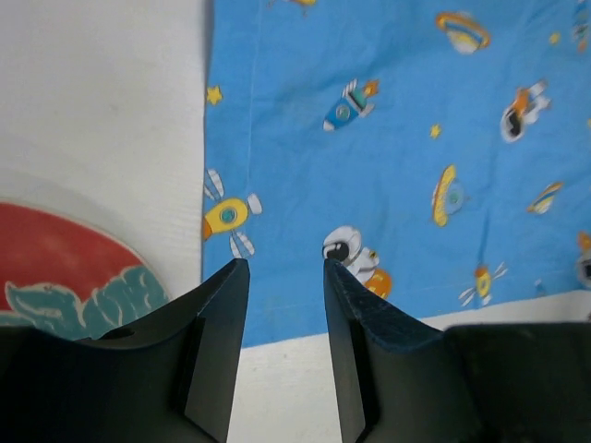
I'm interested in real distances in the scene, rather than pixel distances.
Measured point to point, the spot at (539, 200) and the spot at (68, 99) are 43.6 centimeters apart.
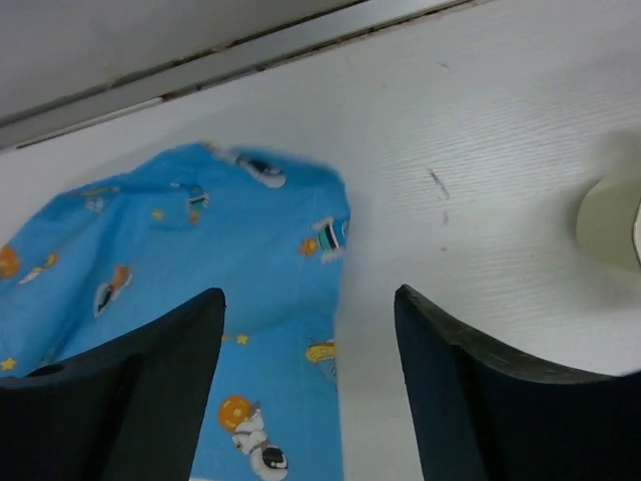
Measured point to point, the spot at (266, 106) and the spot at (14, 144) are 29.4 centimeters apart.
